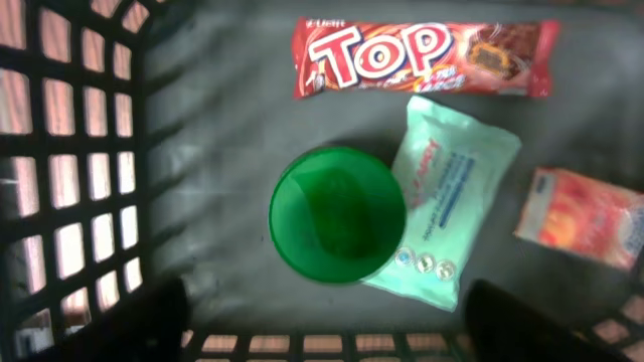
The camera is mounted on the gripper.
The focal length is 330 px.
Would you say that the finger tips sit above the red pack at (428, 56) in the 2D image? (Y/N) N.
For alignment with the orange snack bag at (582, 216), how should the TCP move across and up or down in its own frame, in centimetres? Shift 17.0 centimetres right and 4.2 centimetres down.
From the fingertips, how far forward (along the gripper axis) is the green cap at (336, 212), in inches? About 2.3 inches along the axis.
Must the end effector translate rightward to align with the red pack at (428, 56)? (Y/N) Y.
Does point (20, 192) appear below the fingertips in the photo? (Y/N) N.
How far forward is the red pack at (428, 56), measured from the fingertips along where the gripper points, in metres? About 0.151 metres.
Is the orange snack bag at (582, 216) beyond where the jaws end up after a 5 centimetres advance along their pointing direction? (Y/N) Y.
